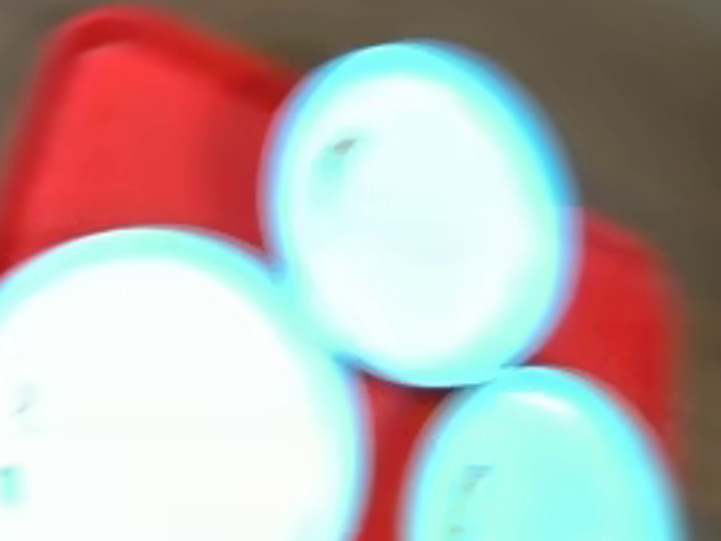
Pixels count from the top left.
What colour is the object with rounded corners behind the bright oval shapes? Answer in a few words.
Bright red
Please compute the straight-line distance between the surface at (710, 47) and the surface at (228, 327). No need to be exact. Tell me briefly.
They're about 19 inches apart.
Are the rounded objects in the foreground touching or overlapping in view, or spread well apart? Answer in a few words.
Touching or overlapping in view
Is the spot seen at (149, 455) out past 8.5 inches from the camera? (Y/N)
Y
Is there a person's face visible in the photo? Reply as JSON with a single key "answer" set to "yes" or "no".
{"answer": "no"}
